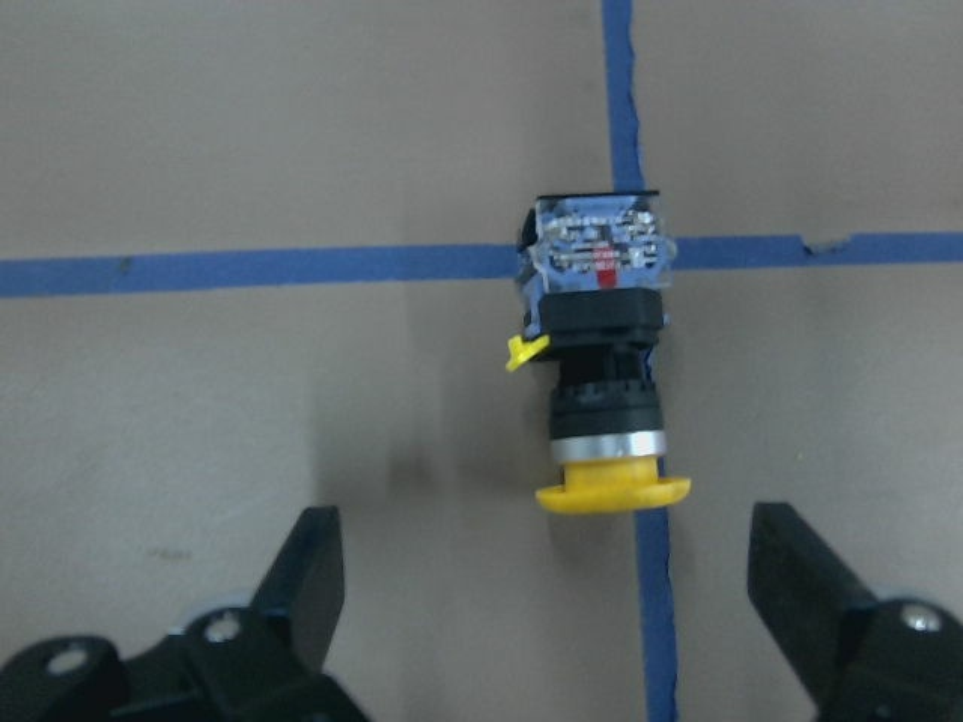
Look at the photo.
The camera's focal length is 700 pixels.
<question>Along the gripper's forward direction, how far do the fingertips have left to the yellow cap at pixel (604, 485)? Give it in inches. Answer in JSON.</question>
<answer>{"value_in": 0.4}</answer>
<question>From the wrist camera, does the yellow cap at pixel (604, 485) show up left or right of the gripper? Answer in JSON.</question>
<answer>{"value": "right"}</answer>
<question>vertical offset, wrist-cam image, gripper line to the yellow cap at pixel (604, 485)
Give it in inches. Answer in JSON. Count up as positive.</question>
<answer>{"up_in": 0.3}</answer>
